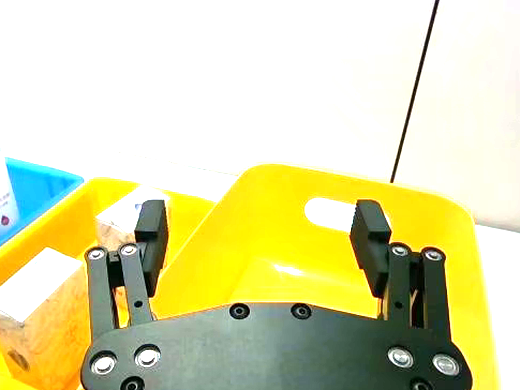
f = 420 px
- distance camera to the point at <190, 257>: 31 centimetres
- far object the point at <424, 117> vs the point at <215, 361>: the point at <424, 117>
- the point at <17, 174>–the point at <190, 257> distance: 30 centimetres
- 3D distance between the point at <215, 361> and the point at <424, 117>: 43 centimetres
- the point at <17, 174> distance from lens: 49 centimetres
